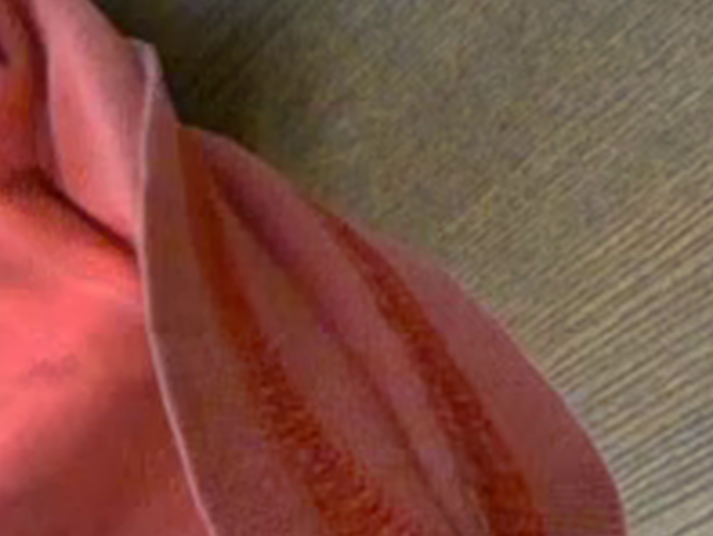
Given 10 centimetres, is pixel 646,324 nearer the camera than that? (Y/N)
N

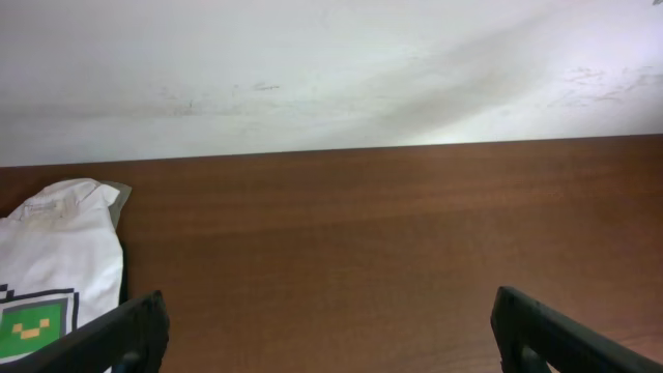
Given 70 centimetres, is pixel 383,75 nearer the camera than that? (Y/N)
Y

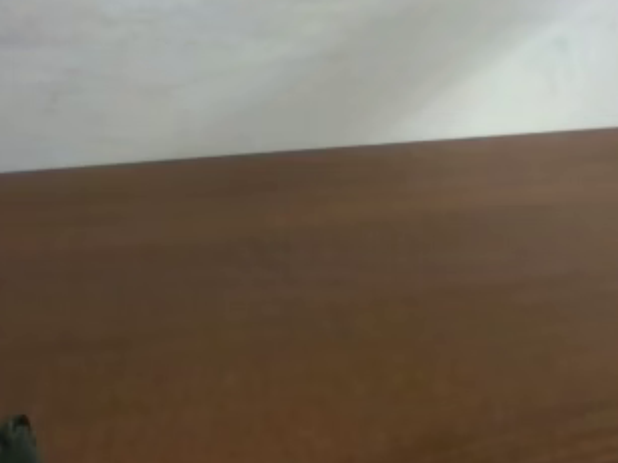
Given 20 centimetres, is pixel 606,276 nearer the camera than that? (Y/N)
N

